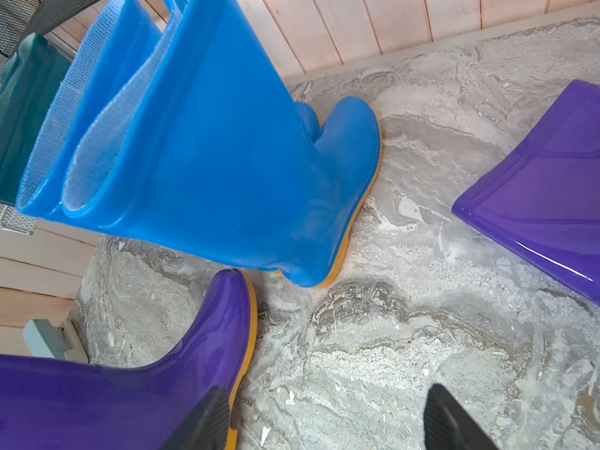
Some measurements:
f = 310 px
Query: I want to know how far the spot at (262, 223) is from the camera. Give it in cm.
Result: Maybe 23.8cm.
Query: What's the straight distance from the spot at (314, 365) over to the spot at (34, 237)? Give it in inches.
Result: The distance is about 26.1in.
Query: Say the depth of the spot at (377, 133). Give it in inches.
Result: It's roughly 14.8in from the lens.
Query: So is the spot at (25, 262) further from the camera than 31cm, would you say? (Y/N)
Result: Y.
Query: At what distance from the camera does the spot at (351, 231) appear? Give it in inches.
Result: The depth is 14.8in.
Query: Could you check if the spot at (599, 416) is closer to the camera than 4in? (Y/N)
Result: N.
